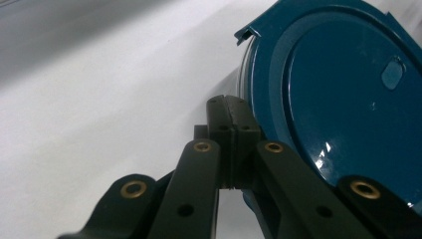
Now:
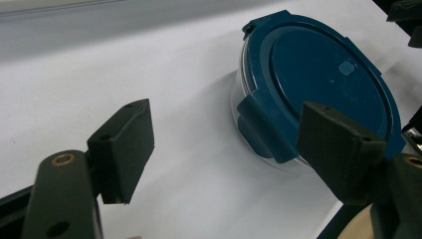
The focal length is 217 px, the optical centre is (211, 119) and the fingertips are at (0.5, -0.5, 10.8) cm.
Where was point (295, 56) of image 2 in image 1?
[320, 73]
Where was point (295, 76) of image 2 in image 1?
[321, 111]
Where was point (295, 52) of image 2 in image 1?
[319, 65]
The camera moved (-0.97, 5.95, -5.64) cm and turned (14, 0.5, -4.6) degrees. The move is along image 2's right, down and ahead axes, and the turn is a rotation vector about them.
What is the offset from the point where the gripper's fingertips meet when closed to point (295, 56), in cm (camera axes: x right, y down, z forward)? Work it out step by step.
In image 1: (320, 73)
Lens distortion: small
With the camera's turn undone = (320, 73) rotated by (-14, -0.5, 4.6) degrees = (317, 135)
Shift in y = 135 - 56 = 79 px
Pixels from centre = 135 - 119 = 16 px
Depth = (focal length * move down - pixels from centre * move ahead) / shift = (217 * 5.95 - 16 * (-5.64)) / 79 = (1291.15 - (-90.24)) / 79 = 1381.39 / 79 = 17.5 cm
Right of the camera = (x - centre x) * depth / focal length = (295 - 211) * 17.5 / 217 = 6.8 cm
Down from the camera = (y - centre y) * depth / focal length = (56 - 119) * 17.5 / 217 = -5.1 cm
Offset = (right, down, depth) - fingertips = (6.8, -5.1, 17.5) - (0.5, -0.5, 10.8) = (6.3, -4.6, 6.7) cm
Between the fingers? no
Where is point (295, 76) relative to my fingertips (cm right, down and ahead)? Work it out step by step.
In image 1: (321, 111)
Lens distortion: small
With the camera's turn undone = (321, 111) rotated by (-14, -0.5, 4.6) degrees = (320, 174)
Shift in y = 174 - 76 = 98 px
Pixels from centre = 174 - 119 = 55 px
Depth = (focal length * move down - pixels from centre * move ahead) / shift = (217 * 5.95 - 55 * (-5.64)) / 98 = (1291.15 - (-310.2)) / 98 = 1601.35 / 98 = 16.3 cm
Right of the camera = (x - centre x) * depth / focal length = (295 - 211) * 16.3 / 217 = 6.3 cm
Down from the camera = (y - centre y) * depth / focal length = (76 - 119) * 16.3 / 217 = -3.2 cm
Offset = (right, down, depth) - fingertips = (6.3, -3.2, 16.3) - (0.5, -0.5, 10.8) = (5.8, -2.7, 5.5) cm
Between the fingers? no
